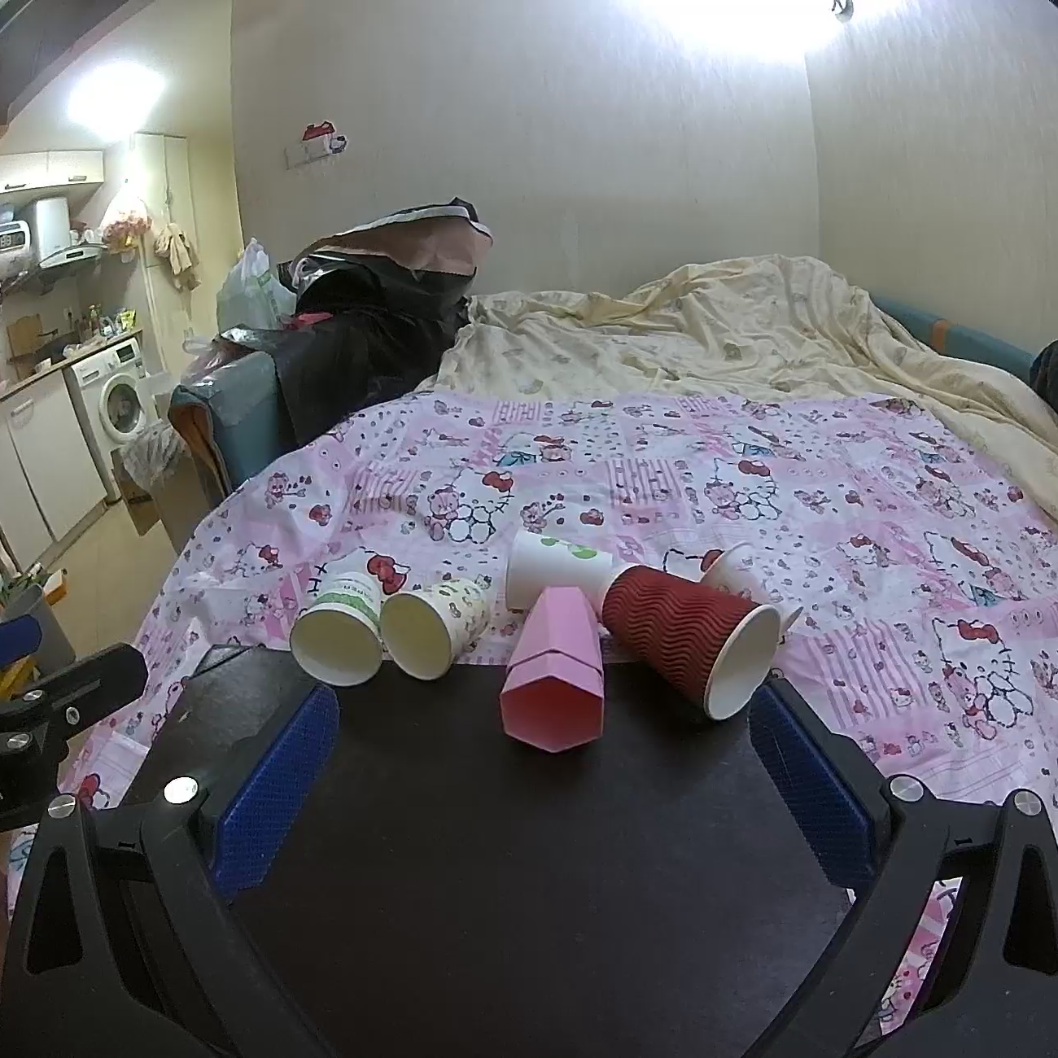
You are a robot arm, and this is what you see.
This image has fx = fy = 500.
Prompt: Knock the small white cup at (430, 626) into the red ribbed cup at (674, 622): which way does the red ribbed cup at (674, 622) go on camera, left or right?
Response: Right.

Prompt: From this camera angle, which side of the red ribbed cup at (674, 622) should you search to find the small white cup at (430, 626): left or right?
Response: Left.

